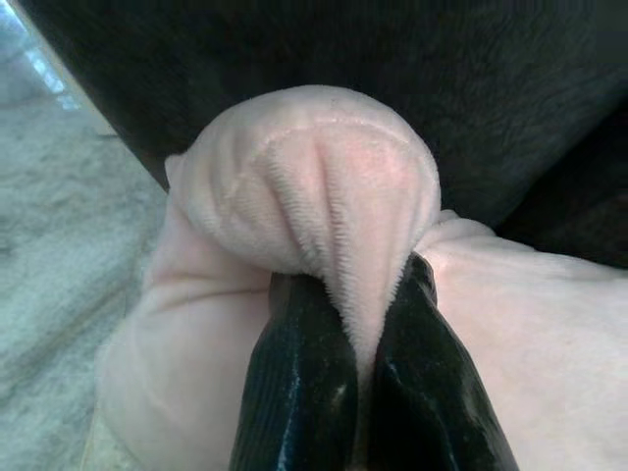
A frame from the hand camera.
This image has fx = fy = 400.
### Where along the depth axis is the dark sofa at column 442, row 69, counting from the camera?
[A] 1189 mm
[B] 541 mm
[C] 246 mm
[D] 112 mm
D

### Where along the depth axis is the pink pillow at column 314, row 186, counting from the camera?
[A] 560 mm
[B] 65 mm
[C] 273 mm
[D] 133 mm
B

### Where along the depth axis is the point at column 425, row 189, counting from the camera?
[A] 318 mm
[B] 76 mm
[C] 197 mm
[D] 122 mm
B

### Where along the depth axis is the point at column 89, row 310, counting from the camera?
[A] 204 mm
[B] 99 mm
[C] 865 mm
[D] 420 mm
D

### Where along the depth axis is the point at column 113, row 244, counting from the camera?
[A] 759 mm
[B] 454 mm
B

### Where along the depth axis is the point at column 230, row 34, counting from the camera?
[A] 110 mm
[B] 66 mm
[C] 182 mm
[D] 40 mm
A

